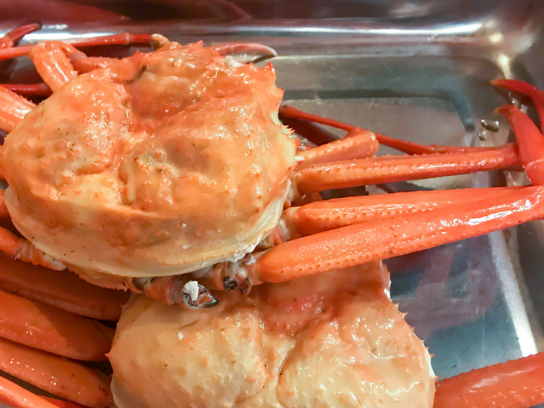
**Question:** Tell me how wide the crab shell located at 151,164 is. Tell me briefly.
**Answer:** That'd be about 12.0 centimeters.

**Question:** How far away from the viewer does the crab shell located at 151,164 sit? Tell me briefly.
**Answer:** The camera is 21.9 centimeters from the crab shell located at 151,164.

